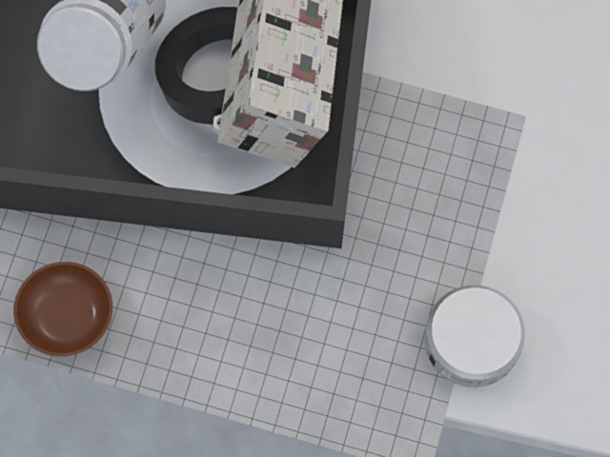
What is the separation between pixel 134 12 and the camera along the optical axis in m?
1.468

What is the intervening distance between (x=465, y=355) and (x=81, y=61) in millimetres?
410

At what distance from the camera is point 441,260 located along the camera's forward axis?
1.548 meters

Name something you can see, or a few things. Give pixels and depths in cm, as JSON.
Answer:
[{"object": "can", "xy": [474, 335], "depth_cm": 148.9}, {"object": "jar", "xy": [95, 39], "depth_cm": 142.8}]

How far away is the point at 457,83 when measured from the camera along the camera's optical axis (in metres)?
1.606

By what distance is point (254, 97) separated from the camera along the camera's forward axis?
142.3 centimetres

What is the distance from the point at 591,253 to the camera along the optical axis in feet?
5.094

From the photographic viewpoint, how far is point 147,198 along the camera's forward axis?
4.872ft

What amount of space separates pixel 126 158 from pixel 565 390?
1.440 ft

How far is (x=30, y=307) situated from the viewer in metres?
1.518

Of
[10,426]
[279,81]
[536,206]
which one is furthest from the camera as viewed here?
[10,426]

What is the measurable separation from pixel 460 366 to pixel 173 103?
1.133 feet

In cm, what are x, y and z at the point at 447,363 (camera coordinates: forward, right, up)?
(148.1, 12.2, -11.5)

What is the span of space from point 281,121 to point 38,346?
29.1cm

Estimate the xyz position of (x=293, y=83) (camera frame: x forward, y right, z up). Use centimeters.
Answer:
(144.7, -1.0, 12.1)

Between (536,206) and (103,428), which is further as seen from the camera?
(103,428)

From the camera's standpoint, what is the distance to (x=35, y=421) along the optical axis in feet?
7.534

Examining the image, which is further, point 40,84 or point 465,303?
point 40,84
